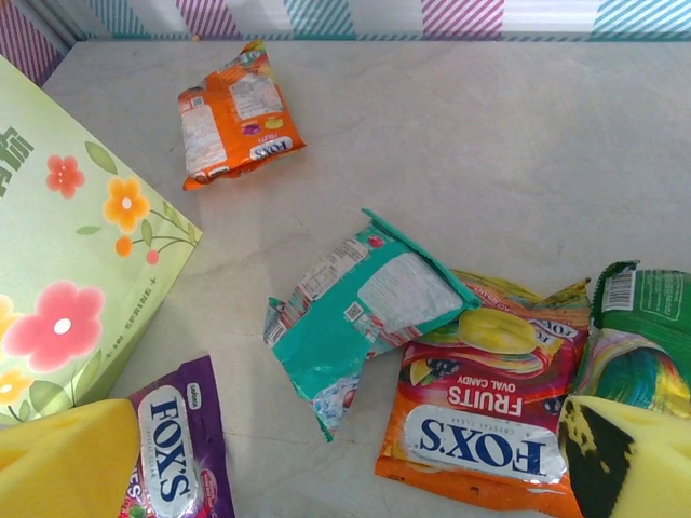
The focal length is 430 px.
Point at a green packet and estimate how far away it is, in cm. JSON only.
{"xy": [637, 356], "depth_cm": 24.3}
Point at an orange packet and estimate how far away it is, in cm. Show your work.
Location: (239, 126)
Edges: (183, 133), (280, 94)
Size in pixels = √((280 − 183)² + (133 − 94)²) = 105 px
Physical size ≈ 10.9 cm
Depth = focal length × physical size / size in pixels = 430 × 10.9 / 105 = 44.6 cm
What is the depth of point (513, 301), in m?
0.309
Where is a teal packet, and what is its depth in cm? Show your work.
Location: (378, 291)
Edges: (289, 377), (426, 253)
Size in pixels = √((426 − 289)² + (377 − 253)²) = 185 px
Physical size ≈ 13.1 cm
Depth = focal length × physical size / size in pixels = 430 × 13.1 / 185 = 30.4 cm
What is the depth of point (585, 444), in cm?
8.3
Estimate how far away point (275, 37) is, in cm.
57.3
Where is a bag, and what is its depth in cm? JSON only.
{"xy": [97, 247], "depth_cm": 31.8}
